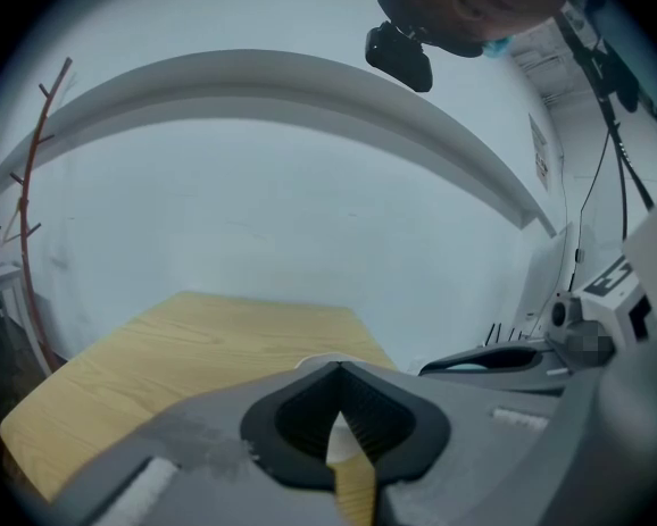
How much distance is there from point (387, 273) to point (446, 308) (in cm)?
42.3

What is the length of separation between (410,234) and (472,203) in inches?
16.90

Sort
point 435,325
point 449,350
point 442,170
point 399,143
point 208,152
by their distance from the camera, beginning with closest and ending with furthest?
point 208,152 → point 399,143 → point 442,170 → point 435,325 → point 449,350

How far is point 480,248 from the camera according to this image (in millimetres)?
731

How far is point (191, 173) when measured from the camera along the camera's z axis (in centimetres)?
42.0

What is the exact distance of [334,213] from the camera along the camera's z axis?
0.542 m

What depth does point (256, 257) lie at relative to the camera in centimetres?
51.4

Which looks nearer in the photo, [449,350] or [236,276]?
[236,276]

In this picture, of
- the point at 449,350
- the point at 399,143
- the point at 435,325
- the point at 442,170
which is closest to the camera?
the point at 399,143

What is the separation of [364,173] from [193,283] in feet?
2.216

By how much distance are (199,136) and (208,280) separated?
465 millimetres

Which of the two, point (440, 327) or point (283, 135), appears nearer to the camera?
point (283, 135)

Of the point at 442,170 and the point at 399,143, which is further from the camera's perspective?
the point at 442,170

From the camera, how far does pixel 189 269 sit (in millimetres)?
470

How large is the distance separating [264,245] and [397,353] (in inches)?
28.81

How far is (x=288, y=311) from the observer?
485 mm

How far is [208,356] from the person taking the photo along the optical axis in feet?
0.816

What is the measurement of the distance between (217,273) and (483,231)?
121.4cm

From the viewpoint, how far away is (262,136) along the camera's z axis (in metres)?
0.450

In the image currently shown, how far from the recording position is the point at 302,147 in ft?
1.588

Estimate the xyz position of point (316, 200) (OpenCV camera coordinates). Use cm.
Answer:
(-3.8, -19.7, 52.3)

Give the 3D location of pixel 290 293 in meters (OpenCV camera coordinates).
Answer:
(-0.127, 0.102, 0.556)

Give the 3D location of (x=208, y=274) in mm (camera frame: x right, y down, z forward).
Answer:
(-385, 33, 488)
